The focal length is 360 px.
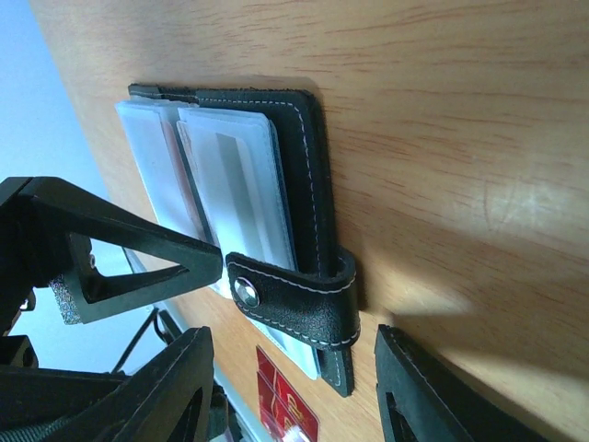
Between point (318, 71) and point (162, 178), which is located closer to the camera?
point (318, 71)

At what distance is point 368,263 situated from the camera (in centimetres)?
9.1

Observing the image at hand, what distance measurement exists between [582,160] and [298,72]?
0.058 meters

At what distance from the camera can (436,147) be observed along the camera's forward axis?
62mm

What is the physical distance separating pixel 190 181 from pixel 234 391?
0.820ft

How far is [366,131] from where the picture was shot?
0.074 meters

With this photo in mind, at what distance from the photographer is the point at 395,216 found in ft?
0.252

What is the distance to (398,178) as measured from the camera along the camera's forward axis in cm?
7.2

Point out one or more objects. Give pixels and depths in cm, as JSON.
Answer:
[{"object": "open card holder", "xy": [304, 175], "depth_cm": 8.9}]

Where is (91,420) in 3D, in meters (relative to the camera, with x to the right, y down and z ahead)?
(-0.030, 0.030, 0.054)

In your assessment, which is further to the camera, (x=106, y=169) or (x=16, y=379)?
(x=106, y=169)

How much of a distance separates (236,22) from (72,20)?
241mm

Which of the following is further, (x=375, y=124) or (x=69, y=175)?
(x=69, y=175)

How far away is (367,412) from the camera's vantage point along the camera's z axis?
124 mm

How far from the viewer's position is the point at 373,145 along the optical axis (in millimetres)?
74

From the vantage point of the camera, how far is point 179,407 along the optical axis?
0.075m

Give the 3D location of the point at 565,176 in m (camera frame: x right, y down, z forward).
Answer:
(0.037, -0.006, 0.048)

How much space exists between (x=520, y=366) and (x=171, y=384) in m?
0.065
